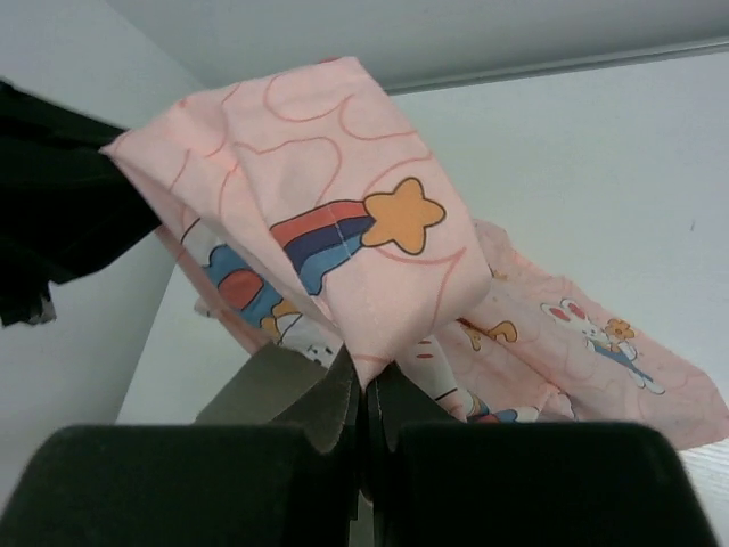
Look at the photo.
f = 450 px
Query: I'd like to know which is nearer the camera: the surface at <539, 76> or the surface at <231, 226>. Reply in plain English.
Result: For the surface at <539, 76> versus the surface at <231, 226>, closer to the camera is the surface at <231, 226>.
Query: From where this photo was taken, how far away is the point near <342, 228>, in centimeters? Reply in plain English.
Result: From where the picture was taken, the point near <342, 228> is about 12.7 cm away.
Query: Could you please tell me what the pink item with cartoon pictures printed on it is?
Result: A piece of fabric
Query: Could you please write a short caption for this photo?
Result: A robot gripper handles a piece of patterned cloth above a pale surface.
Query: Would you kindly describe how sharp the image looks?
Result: The image is somewhat soft and grainy, though the main shapes are still easy to make out.
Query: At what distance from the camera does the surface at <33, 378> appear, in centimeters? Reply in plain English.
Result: From the viewpoint of this photo, the surface at <33, 378> is 71.8 cm away.
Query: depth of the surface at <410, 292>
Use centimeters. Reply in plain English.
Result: The camera's distance to the surface at <410, 292> comes out to 11.8 cm.
